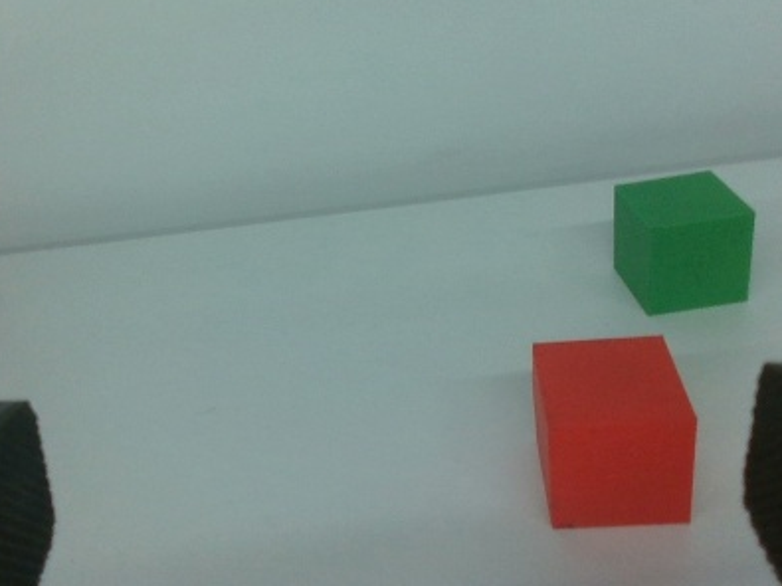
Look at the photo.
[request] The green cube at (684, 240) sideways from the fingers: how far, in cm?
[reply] right 15.0
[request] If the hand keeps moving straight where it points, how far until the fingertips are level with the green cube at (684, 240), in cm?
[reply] 29.0
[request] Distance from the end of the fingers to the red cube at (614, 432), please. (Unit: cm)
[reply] 20.5
